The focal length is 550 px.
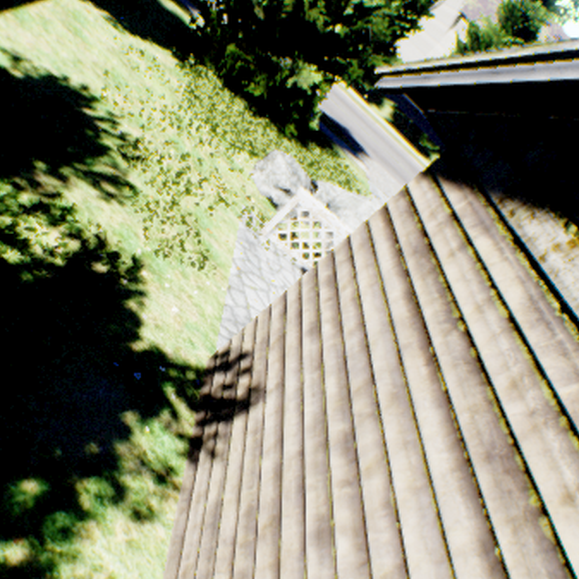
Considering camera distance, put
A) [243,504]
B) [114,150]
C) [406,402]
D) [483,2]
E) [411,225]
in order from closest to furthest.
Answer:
1. [406,402]
2. [243,504]
3. [411,225]
4. [114,150]
5. [483,2]

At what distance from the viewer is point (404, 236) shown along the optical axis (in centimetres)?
494

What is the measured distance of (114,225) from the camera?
712 centimetres

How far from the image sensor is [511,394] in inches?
120

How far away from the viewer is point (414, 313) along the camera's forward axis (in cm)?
411

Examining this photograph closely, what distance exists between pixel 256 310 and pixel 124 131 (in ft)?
12.7

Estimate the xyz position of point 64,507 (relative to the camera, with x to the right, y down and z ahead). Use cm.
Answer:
(-179, 174, 405)

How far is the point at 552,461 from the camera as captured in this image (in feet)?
8.64

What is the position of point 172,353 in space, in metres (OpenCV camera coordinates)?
(-1.41, 0.75, 6.32)

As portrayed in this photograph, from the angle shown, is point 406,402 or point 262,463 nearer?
point 406,402

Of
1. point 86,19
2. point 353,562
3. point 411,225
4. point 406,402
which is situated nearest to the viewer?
point 353,562

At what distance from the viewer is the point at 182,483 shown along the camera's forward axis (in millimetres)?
5113

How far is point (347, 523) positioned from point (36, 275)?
13.2 feet

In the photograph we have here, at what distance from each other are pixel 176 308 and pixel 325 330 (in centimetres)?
262

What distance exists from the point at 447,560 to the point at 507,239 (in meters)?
2.09

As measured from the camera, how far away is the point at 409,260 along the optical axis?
15.2 ft

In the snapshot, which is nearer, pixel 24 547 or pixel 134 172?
pixel 24 547

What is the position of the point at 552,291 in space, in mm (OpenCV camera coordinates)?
(1383, 19, 3300)

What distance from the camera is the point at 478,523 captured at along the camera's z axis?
2680 mm

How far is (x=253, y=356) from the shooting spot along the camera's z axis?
5.73m

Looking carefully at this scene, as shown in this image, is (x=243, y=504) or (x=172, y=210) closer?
(x=243, y=504)

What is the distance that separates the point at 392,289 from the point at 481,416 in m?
1.61

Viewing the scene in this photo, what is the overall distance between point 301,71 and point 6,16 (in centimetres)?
771
